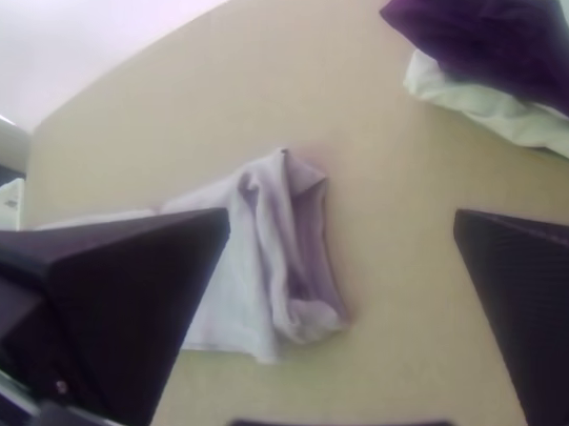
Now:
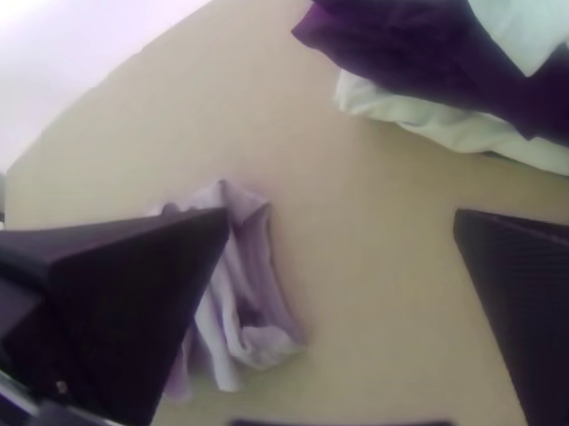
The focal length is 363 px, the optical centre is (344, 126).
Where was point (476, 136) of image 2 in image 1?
[536, 131]
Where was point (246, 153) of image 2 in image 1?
[305, 128]
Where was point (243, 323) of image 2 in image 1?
[291, 295]
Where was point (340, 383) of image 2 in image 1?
[377, 362]
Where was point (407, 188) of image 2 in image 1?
[465, 175]
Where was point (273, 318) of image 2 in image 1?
[319, 293]
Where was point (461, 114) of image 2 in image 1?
[523, 109]
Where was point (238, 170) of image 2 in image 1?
[297, 144]
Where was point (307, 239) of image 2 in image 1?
[362, 216]
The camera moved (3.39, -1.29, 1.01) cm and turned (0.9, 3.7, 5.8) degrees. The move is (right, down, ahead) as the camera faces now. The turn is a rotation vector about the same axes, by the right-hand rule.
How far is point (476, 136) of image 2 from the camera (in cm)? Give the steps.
Same point in image 1: (536, 131)
Lens distortion: too large to triangulate
Estimated depth ≈ 23.8 cm
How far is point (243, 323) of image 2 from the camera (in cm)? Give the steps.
Same point in image 1: (291, 295)
Lens distortion: too large to triangulate
Estimated depth ≈ 24.2 cm
